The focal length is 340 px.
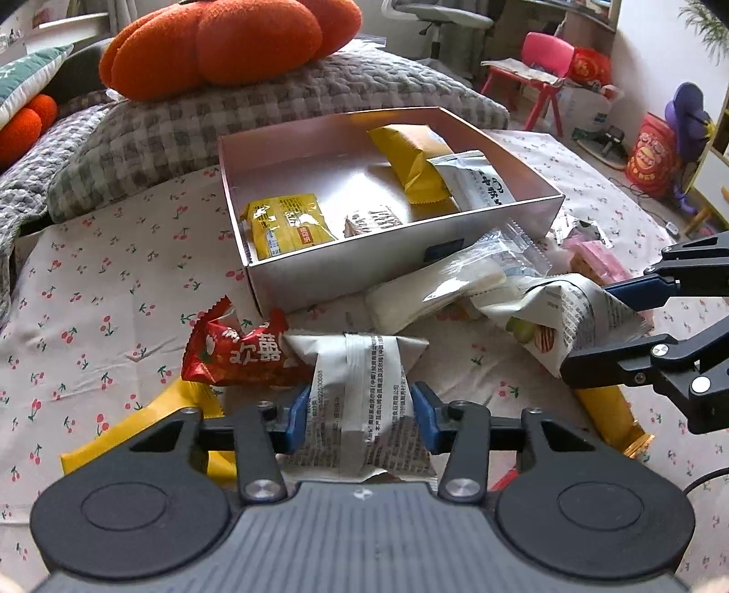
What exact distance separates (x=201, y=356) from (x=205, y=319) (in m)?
0.020

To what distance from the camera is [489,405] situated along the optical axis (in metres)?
0.174

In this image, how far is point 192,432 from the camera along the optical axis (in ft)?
0.257

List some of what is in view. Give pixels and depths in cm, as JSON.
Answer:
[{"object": "shallow pale pink cardboard box", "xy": [319, 278], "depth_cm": 19.6}, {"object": "cherry-print cloth", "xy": [91, 292], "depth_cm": 21.8}]

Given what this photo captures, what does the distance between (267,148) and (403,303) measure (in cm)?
22.3

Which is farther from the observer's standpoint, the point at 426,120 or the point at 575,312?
the point at 426,120

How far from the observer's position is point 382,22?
1616 mm

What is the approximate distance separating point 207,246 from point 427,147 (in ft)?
0.656

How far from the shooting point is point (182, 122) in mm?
289

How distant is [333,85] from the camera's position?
0.340 metres

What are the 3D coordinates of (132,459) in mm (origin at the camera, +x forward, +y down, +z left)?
(60, 35, 54)

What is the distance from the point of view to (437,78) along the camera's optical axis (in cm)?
38.8

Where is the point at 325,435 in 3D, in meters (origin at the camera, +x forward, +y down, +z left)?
(0.135, 0.052, 0.015)

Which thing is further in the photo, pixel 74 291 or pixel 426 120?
pixel 426 120

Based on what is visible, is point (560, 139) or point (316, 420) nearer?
point (316, 420)

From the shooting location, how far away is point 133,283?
0.734ft

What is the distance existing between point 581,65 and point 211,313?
1.775m

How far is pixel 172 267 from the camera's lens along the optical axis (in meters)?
0.234
